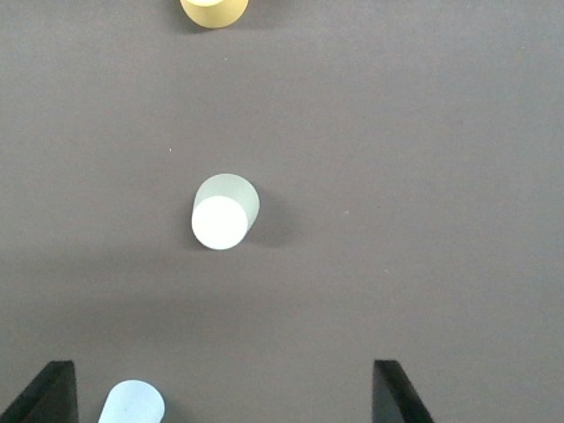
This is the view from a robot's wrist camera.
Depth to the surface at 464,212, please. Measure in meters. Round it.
I'd estimate 0.60 m.
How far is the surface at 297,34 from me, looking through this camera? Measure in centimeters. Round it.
55 cm.
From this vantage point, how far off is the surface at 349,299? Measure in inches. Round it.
Somewhere near 25 in.
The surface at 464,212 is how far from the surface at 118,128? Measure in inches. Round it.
My estimate is 16 in.
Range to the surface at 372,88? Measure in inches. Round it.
The depth is 22 in.
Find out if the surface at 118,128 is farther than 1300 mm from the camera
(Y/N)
N.
